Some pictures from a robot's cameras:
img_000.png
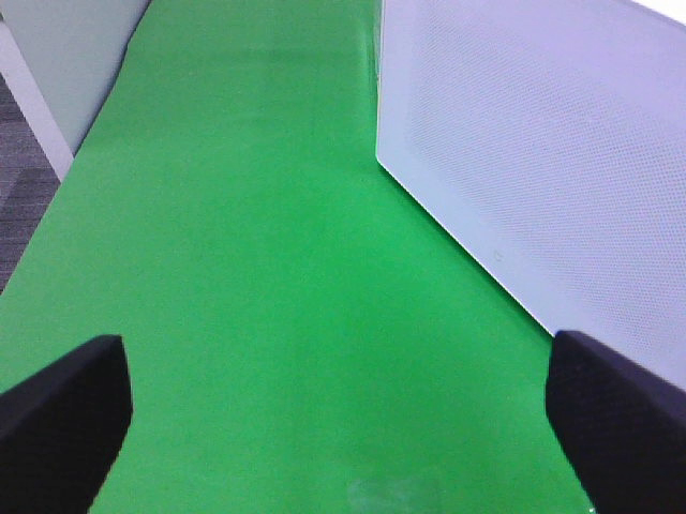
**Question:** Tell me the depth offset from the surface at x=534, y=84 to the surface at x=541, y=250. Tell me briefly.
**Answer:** By about 5.4 cm.

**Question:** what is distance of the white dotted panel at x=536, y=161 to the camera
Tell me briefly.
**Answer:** Roughly 34.7 cm from the viewpoint.

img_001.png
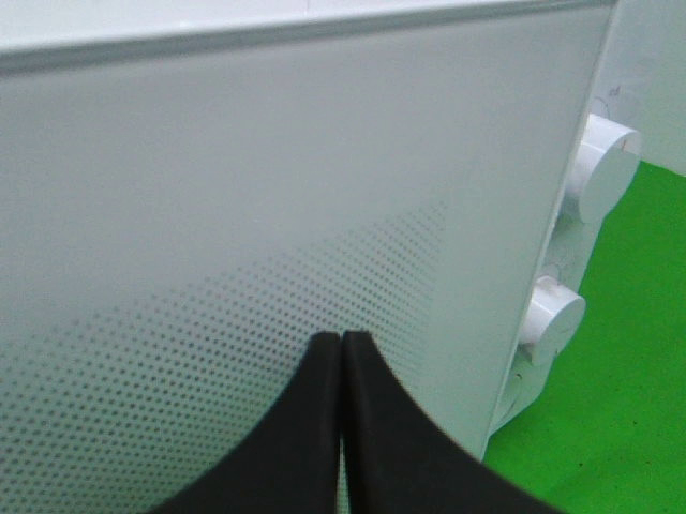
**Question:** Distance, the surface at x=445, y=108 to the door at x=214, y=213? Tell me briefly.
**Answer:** Estimated: 5.9 cm.

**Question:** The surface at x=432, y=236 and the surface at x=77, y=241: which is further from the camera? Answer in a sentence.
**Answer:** The surface at x=432, y=236 is farther.

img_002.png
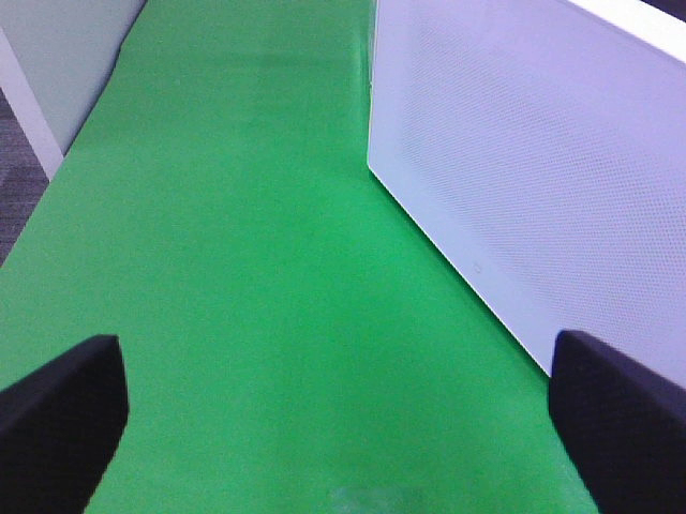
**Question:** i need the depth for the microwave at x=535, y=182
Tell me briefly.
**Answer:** Around 32.0 cm.

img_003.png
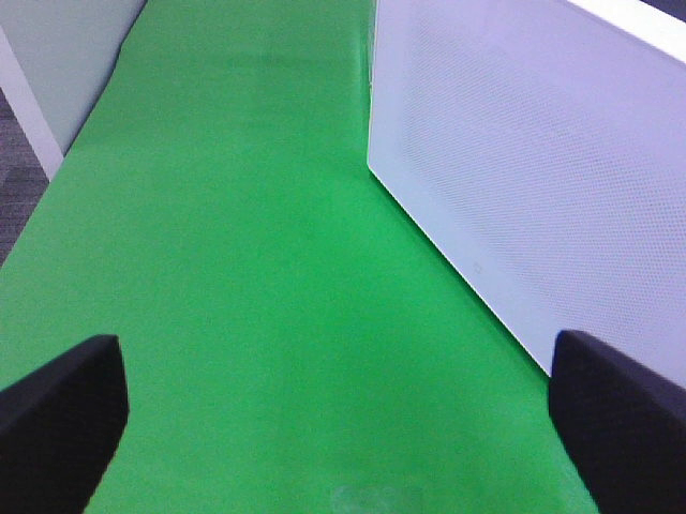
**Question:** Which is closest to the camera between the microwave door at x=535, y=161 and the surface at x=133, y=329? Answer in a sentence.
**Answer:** The microwave door at x=535, y=161 is closer.

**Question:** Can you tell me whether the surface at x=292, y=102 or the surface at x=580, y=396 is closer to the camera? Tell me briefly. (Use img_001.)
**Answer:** Looks like the surface at x=292, y=102.

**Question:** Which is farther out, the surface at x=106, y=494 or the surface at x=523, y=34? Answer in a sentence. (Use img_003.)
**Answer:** The more distant is the surface at x=106, y=494.

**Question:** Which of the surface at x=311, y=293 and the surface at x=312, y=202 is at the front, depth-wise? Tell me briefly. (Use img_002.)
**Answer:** the surface at x=311, y=293

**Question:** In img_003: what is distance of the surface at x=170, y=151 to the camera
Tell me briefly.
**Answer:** 55.8 cm from the camera.

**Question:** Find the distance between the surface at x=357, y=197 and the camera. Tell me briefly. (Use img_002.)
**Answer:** Somewhere near 50.6 cm.

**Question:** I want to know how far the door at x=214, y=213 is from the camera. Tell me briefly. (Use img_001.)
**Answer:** Maybe 9.3 cm.

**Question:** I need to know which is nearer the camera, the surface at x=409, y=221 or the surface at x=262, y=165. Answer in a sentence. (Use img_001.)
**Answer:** It's the surface at x=262, y=165.

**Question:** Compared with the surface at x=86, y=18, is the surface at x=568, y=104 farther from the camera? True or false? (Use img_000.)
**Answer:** false

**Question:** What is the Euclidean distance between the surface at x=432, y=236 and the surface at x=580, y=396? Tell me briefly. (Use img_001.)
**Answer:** Close to 27.3 cm.

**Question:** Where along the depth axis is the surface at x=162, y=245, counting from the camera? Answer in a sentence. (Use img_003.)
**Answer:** That's 47.2 cm.

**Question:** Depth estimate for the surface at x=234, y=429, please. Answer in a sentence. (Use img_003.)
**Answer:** The depth is 36.0 cm.

